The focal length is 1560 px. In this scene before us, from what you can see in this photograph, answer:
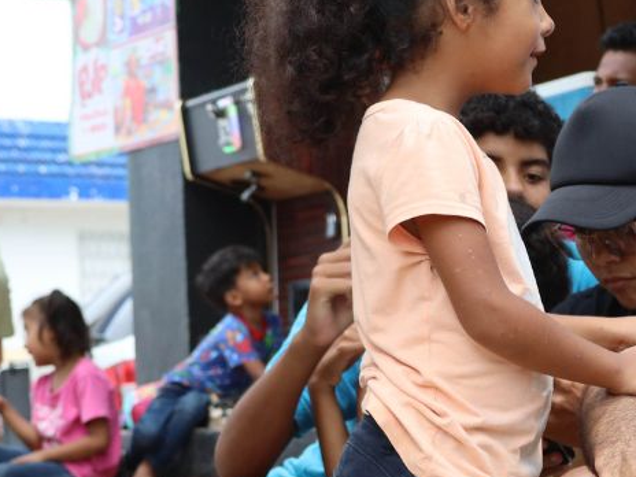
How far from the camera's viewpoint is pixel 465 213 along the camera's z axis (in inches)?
88.4

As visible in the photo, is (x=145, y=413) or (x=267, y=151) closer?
(x=267, y=151)

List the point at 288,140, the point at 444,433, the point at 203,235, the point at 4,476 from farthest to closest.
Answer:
the point at 203,235, the point at 4,476, the point at 288,140, the point at 444,433

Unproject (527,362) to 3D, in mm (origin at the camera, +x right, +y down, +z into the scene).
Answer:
(300, 178, 2223)

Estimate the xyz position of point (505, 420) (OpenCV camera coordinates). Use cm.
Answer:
(28, 27, 229)

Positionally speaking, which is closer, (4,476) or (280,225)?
(4,476)

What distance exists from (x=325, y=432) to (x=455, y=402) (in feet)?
1.78

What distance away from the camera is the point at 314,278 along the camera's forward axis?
111 inches

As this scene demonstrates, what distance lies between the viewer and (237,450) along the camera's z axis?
292cm

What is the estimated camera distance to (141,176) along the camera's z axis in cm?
912

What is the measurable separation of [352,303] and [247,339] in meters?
4.29

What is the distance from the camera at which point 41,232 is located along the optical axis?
20199 millimetres

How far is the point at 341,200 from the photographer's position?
23.2 ft

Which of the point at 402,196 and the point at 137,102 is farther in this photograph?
the point at 137,102

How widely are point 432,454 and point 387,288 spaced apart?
0.27 m

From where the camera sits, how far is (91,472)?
667 cm

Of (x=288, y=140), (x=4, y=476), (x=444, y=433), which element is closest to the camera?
(x=444, y=433)

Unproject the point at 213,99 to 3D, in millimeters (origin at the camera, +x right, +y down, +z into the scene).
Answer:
(-529, -707, 8122)

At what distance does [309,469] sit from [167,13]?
6.07 metres

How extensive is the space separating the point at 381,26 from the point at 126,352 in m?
8.70

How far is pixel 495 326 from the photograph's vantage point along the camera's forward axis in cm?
220

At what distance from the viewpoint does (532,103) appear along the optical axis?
3.40m

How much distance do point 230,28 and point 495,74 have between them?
5.88 metres
